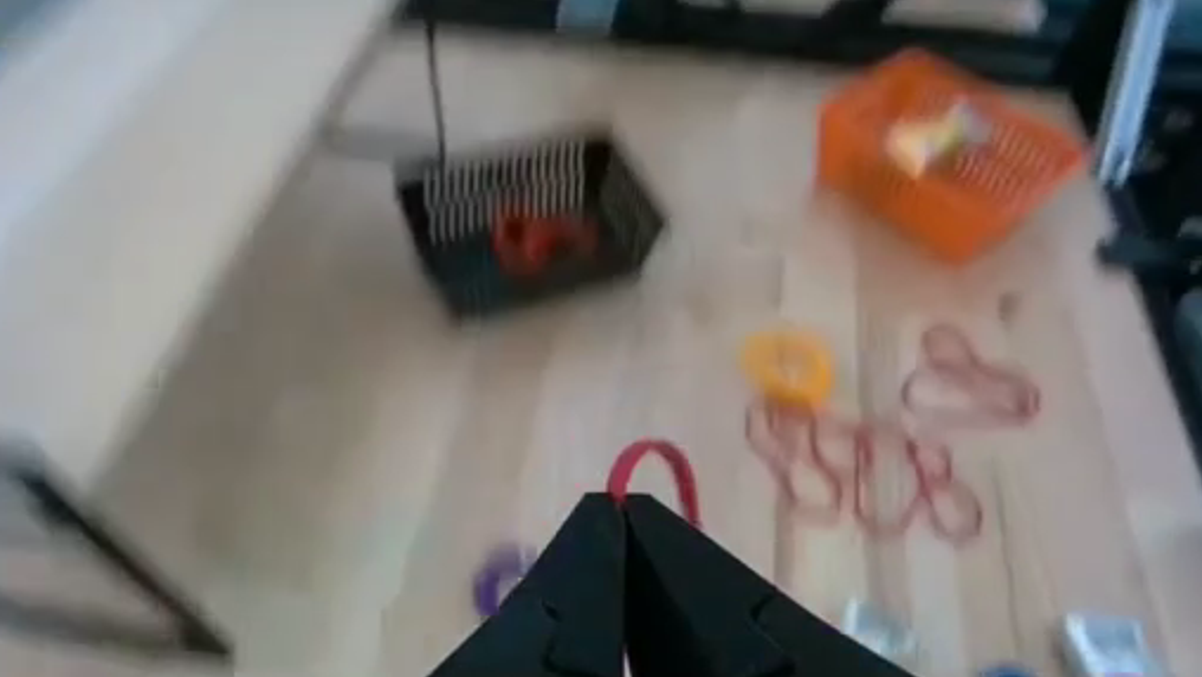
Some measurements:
The width of the orange tray is 155 mm.
